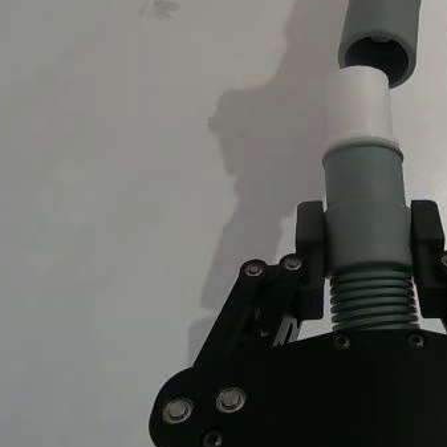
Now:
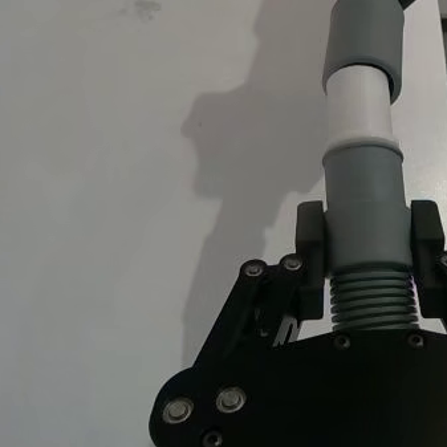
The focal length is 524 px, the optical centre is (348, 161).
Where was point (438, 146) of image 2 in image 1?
[443, 147]
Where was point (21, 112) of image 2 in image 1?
[44, 105]
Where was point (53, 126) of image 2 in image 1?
[73, 119]
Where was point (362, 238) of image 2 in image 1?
moved
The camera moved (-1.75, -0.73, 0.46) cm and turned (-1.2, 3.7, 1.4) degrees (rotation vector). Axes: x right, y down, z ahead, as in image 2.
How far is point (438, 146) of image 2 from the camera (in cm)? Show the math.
Same point in image 1: (443, 147)
Lens distortion: small
With the camera's turn undone = (443, 147) rotated by (1.2, -3.7, -1.4) degrees = (408, 134)
Disparity in x = 408 - 438 = -30 px
Pixels from centre = 408 - 348 = 60 px
Depth = (focal length · move right - pixels from centre · move ahead) / disparity = (524 · (-1.75) - 60 · 0.46) / (-30) = (-917 - 27.6) / (-30) = -944.6 / (-30) = 31.5 cm
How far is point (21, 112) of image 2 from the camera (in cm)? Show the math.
Same point in image 1: (44, 105)
Lens distortion: small
With the camera's turn undone = (44, 105) rotated by (1.2, -3.7, -1.4) degrees = (-5, 100)
Disparity in x = -5 - 21 = -26 px
Pixels from centre = -5 - 348 = -353 px
Depth = (focal length · move right - pixels from centre · move ahead) / disparity = (524 · (-1.75) - (-353) · 0.46) / (-26) = (-917 - (-162.38)) / (-26) = -754.62 / (-26) = 29.0 cm
